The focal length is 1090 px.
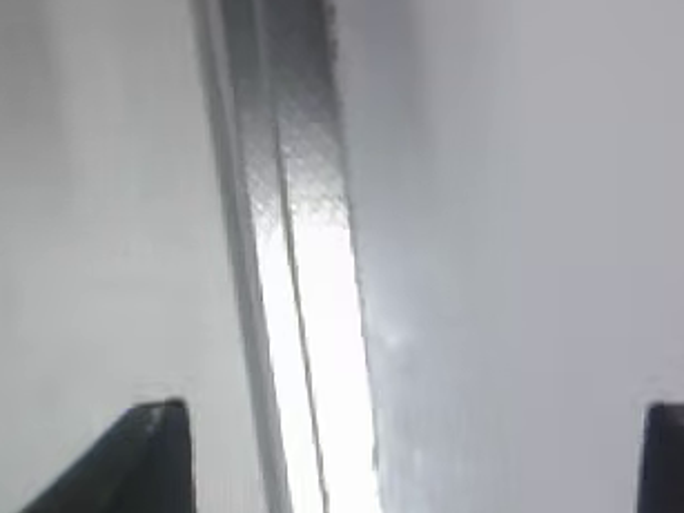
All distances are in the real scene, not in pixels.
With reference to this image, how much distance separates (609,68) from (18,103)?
9.2cm

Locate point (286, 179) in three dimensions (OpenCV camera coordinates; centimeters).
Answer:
(-0.9, -1.2, 17.1)

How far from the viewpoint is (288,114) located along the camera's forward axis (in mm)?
168

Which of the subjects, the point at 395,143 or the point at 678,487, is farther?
the point at 395,143

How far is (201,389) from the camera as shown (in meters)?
0.18

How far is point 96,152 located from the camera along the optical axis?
0.16 meters

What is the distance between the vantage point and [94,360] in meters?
0.17

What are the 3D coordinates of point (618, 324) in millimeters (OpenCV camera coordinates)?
(49, 12, 192)

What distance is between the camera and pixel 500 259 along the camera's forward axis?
0.18 metres

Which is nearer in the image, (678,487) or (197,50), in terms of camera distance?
(678,487)

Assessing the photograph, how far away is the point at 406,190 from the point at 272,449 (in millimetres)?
49

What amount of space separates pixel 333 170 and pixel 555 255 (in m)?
0.04

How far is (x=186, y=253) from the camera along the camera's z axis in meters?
0.17

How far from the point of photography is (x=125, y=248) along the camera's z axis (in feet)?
0.56

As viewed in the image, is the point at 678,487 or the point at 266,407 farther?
the point at 266,407

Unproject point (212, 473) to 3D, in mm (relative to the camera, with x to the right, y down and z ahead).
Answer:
(-21, 36, 186)

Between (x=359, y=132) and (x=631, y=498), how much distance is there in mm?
89

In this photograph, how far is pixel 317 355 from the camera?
0.595 ft

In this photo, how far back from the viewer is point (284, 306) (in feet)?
0.58

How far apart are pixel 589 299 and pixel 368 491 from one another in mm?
51
